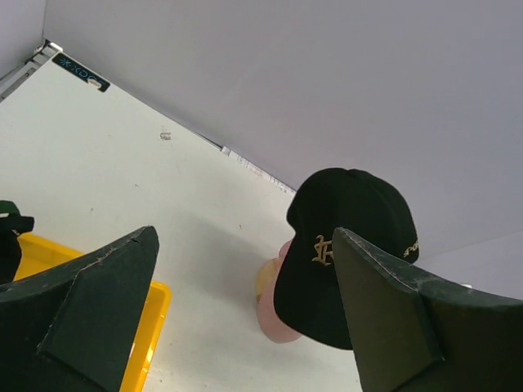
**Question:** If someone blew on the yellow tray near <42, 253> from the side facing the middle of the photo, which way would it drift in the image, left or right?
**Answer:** left

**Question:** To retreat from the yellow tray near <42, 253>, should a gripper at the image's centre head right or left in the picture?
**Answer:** right

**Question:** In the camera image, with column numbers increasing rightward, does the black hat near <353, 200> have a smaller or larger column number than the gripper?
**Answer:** larger

